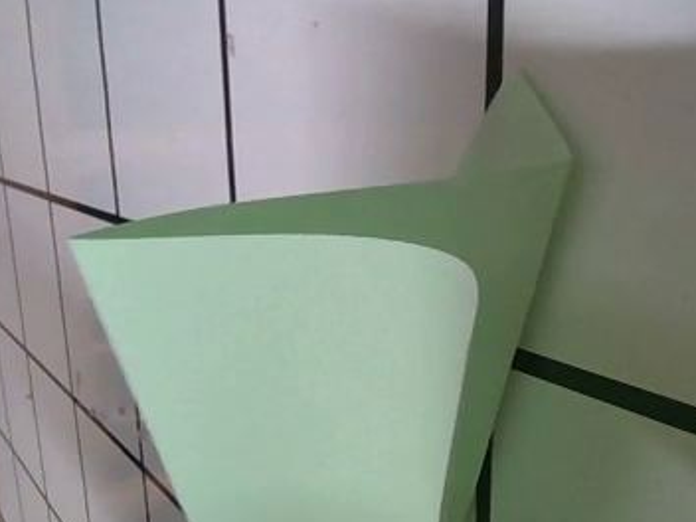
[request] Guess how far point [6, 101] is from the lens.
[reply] About 42.7 centimetres
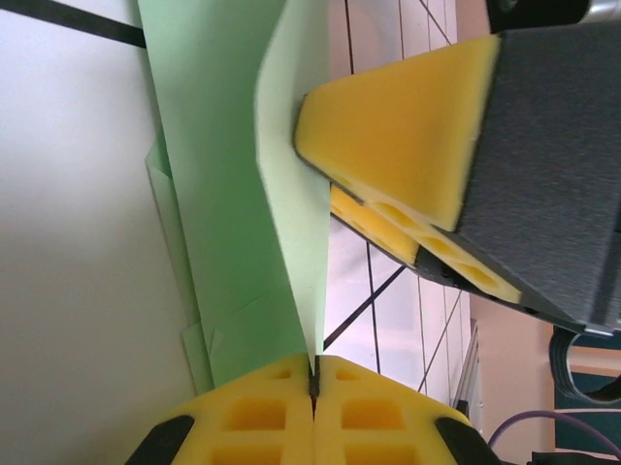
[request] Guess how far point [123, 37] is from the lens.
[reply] About 7.8 centimetres
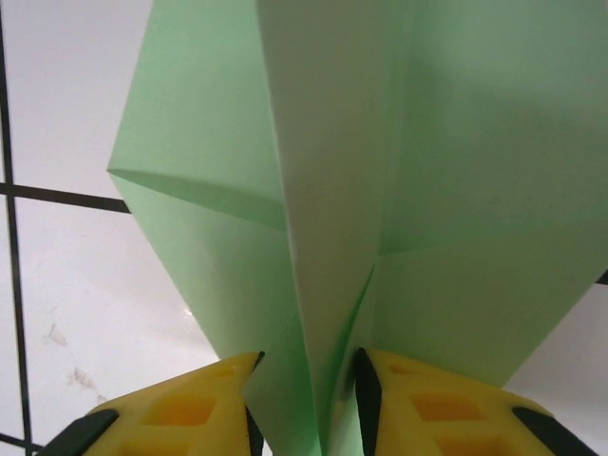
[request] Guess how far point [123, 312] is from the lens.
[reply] About 12.2 centimetres
